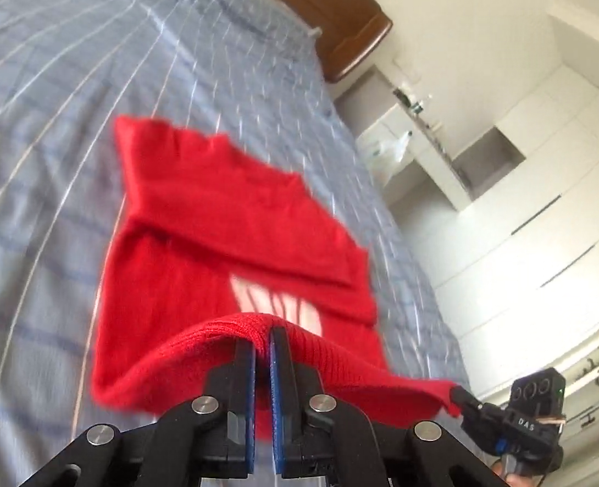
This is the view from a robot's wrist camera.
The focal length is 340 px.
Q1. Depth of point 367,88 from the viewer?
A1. About 1893mm from the camera.

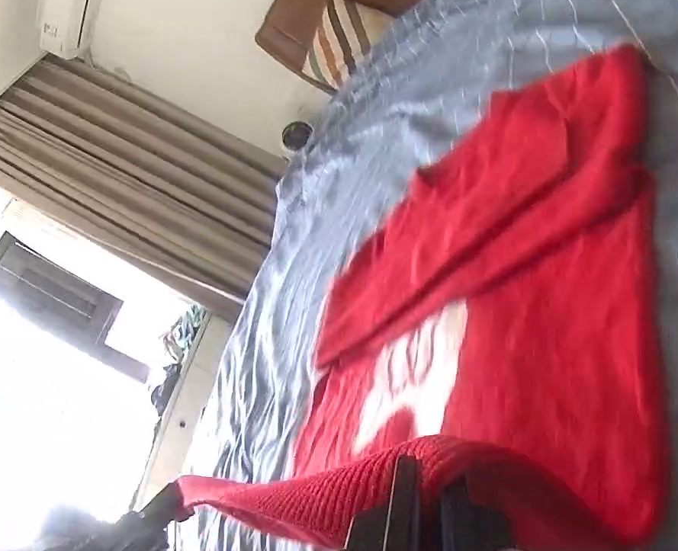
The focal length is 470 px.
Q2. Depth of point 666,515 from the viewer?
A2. About 108mm from the camera.

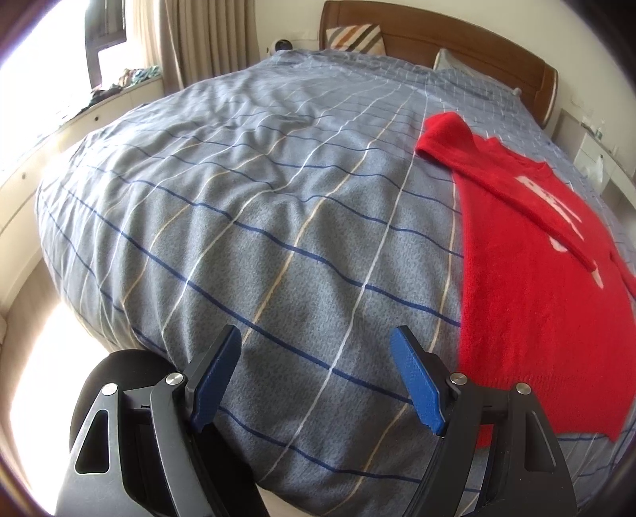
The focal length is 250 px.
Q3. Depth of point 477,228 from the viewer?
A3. About 156mm from the camera.

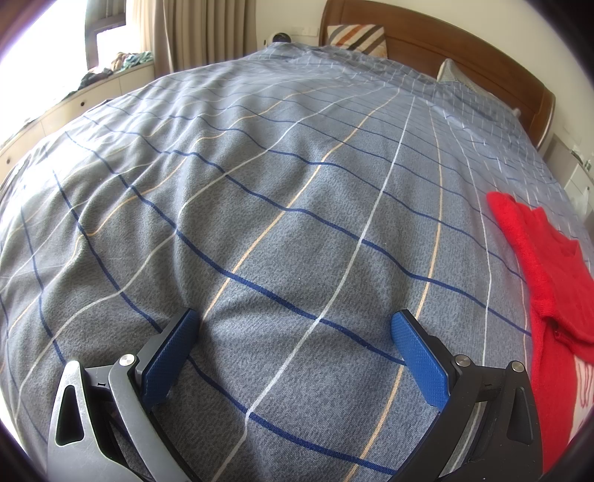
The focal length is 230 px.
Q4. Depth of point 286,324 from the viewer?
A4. About 88mm from the camera.

